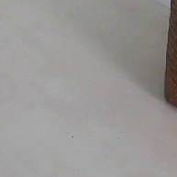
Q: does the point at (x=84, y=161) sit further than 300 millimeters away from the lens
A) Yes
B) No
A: A) Yes
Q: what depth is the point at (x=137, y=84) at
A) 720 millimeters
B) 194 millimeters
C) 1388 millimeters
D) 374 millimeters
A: A) 720 millimeters
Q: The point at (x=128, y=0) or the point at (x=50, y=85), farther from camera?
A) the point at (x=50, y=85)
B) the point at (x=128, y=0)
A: B) the point at (x=128, y=0)
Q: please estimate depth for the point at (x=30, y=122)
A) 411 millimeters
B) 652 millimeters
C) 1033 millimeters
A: B) 652 millimeters
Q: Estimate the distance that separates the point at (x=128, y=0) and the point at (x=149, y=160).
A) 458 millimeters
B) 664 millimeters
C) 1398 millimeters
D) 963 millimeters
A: A) 458 millimeters
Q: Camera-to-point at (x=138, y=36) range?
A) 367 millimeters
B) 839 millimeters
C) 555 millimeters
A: B) 839 millimeters
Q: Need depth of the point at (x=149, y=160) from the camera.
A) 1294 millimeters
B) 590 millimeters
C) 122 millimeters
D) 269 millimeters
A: B) 590 millimeters
